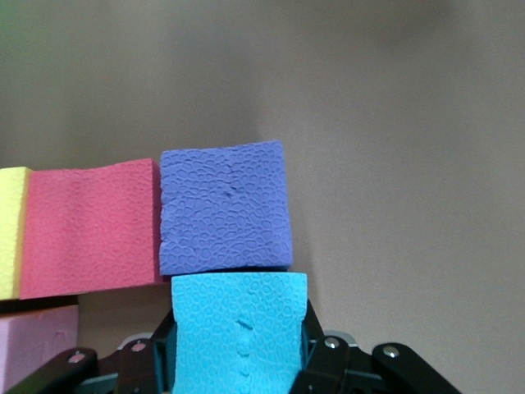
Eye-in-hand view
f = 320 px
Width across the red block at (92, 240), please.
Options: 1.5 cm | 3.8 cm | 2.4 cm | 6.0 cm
6.0 cm
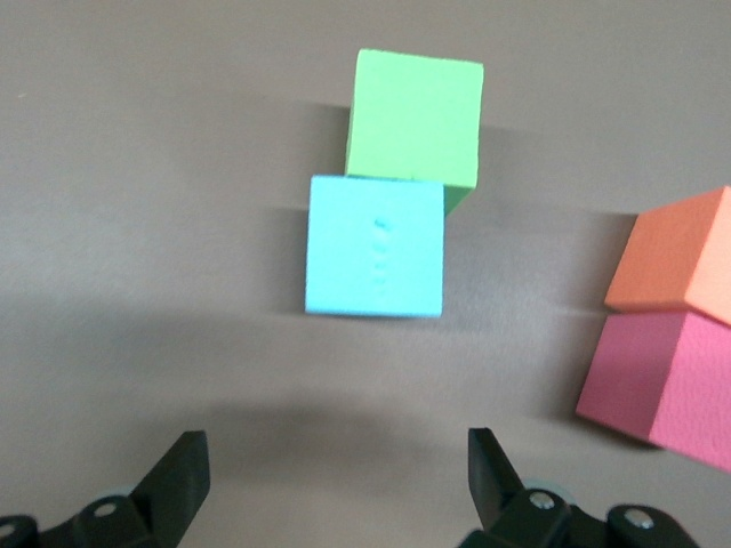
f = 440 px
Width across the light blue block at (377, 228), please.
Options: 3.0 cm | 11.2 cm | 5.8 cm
5.8 cm
